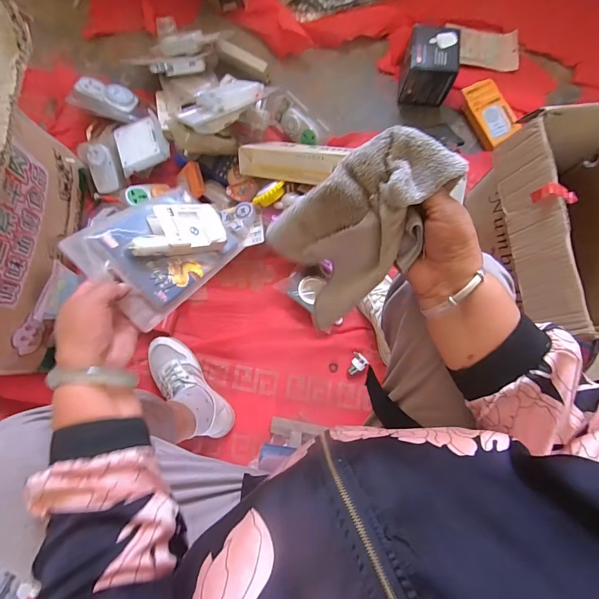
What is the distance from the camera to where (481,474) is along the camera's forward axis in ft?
0.754

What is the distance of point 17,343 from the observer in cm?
65.6

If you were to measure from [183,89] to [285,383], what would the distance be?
735mm

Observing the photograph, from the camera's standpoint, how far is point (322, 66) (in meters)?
0.953

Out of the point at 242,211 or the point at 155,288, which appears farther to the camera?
the point at 242,211

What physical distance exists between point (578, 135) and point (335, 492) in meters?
0.871

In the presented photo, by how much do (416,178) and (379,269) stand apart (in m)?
0.086

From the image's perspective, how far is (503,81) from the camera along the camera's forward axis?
3.251 feet

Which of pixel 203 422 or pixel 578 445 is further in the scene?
pixel 203 422

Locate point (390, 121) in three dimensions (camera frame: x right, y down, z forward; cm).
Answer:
(23.7, -46.4, 96.3)

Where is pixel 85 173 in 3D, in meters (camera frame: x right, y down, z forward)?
(-0.484, -0.282, 0.836)

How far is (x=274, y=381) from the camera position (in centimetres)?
80.0

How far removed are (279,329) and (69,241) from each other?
49.9 centimetres

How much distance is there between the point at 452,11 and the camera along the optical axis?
1.022 meters

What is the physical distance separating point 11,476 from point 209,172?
2.282ft

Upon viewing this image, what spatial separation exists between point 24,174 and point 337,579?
734 mm

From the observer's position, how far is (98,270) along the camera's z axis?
1.286 ft

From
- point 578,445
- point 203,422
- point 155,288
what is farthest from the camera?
point 203,422

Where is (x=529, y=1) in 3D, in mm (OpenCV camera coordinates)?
(652, -841, 1051)

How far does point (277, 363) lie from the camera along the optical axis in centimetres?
80.9

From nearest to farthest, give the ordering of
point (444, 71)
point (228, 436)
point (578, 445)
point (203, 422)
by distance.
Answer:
point (578, 445) → point (203, 422) → point (228, 436) → point (444, 71)

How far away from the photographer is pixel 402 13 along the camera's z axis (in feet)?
3.217
